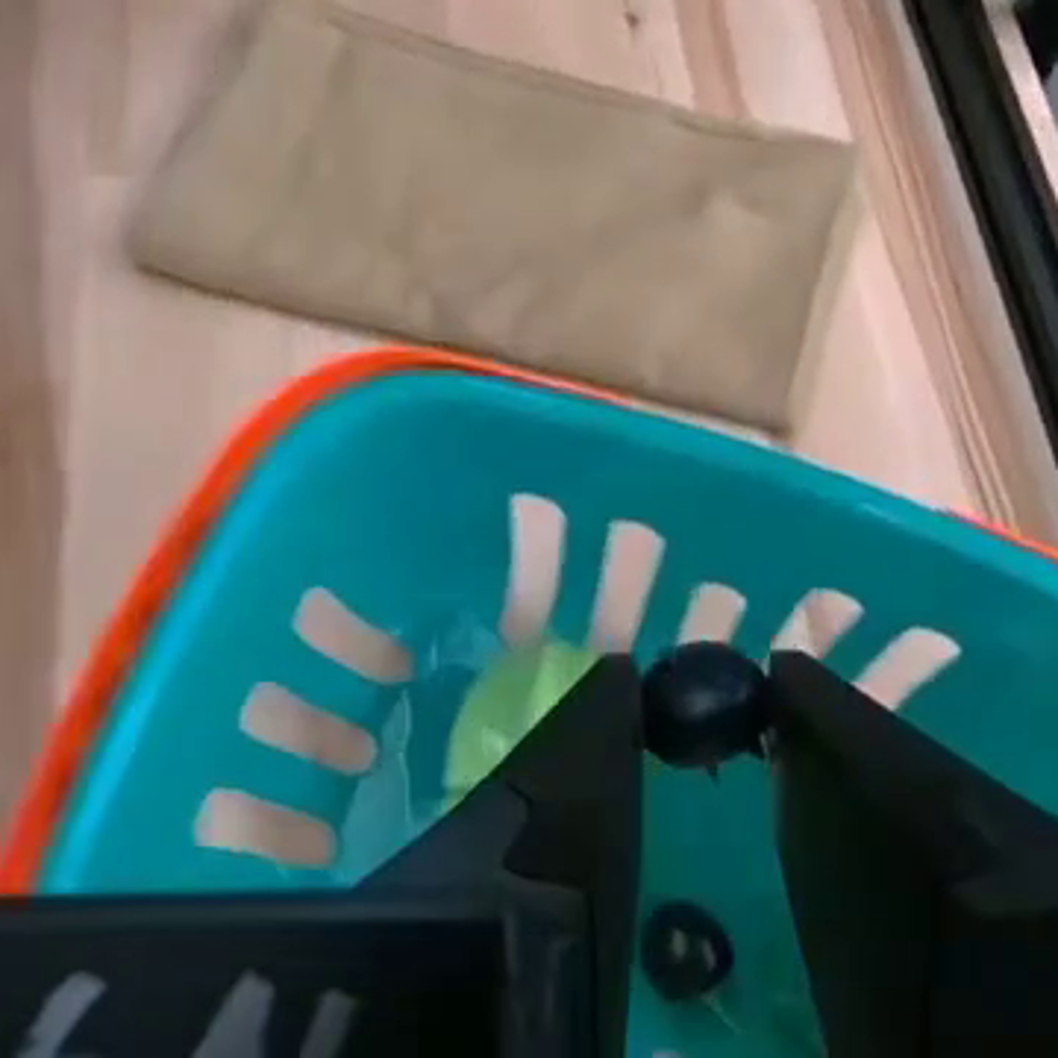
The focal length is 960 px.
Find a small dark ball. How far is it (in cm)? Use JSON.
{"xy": [706, 686], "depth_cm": 10.2}
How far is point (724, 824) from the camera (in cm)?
26.5
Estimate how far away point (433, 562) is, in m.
0.260
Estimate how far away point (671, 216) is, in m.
0.330
